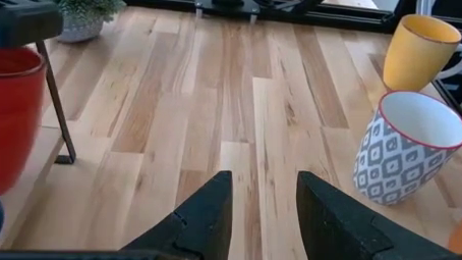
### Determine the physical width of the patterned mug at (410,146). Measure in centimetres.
~7.9 cm

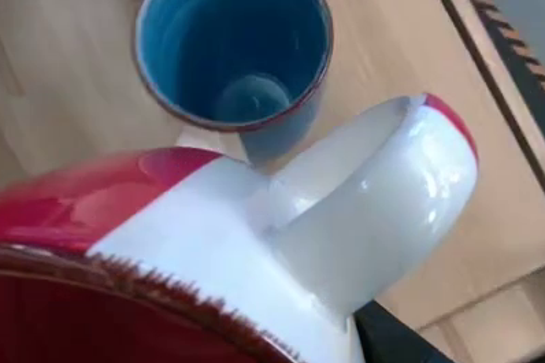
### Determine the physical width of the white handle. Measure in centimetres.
~4.1 cm

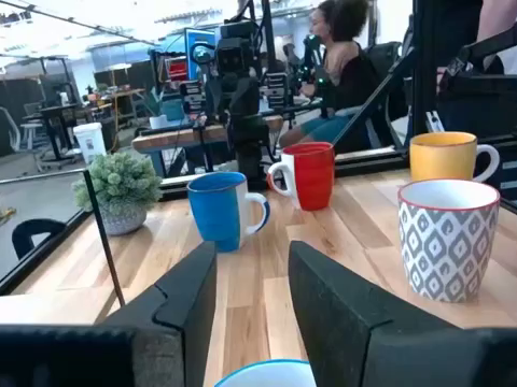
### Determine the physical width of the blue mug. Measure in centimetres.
~11.6 cm

